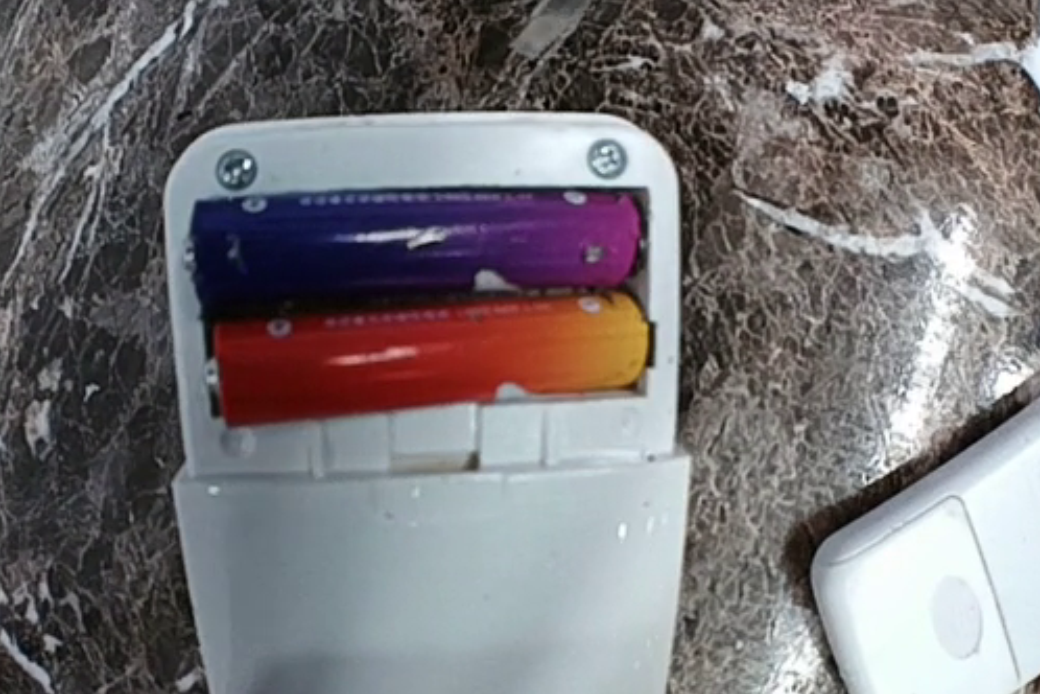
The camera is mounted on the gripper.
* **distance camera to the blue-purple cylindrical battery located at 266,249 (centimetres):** 6
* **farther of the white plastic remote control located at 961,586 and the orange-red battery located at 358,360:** white plastic remote control
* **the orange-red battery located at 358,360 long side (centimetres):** 4
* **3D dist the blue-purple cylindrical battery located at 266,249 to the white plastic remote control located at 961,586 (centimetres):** 14
